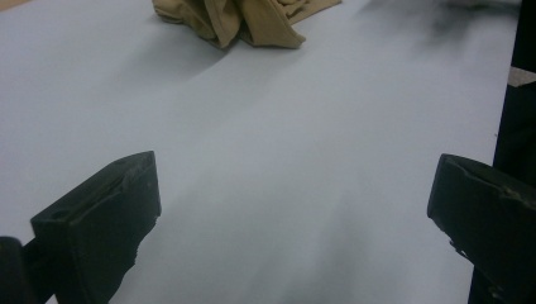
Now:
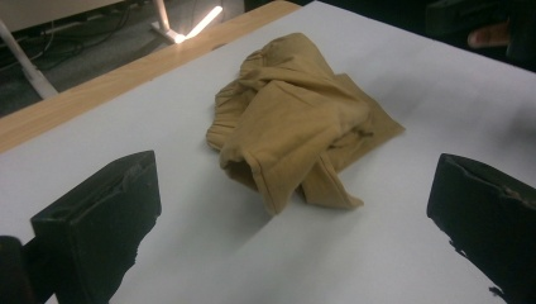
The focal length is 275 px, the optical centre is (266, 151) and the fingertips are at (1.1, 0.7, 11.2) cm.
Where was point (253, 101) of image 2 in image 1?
out of view
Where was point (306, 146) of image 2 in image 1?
out of view
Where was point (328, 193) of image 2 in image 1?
[272, 28]
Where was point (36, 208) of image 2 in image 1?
out of view
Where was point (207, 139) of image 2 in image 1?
[155, 7]
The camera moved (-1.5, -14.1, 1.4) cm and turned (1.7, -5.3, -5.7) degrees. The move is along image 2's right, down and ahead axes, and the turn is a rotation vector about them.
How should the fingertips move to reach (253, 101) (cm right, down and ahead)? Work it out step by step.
Same point in image 1: out of view, so can't triangulate
Estimated depth ≈ 22.4 cm
Right of the camera = (x − centre x) × depth / focal length = (253 − 266) × 22.4 / 275 = -1.1 cm
Down from the camera = (y − centre y) × depth / focal length = (101 − 151) × 22.4 / 275 = -4.1 cm
Offset = (right, down, depth) − fingertips = (-1.1, -4.1, 22.4) − (1.1, 0.7, 11.2) = (-2.2, -4.8, 11.2) cm
If I closed now, would that point be between the fingertips? no
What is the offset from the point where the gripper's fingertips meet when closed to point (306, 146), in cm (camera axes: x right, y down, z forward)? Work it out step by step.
Same point in image 1: out of view, so can't triangulate
Estimated depth ≈ 17.6 cm
Right of the camera = (x − centre x) × depth / focal length = (306 − 266) × 17.6 / 275 = 2.6 cm
Down from the camera = (y − centre y) × depth / focal length = (146 − 151) × 17.6 / 275 = -0.3 cm
Offset = (right, down, depth) − fingertips = (2.6, -0.3, 17.6) − (1.1, 0.7, 11.2) = (1.5, -1.0, 6.4) cm
If I closed now, would that point be between the fingertips? no
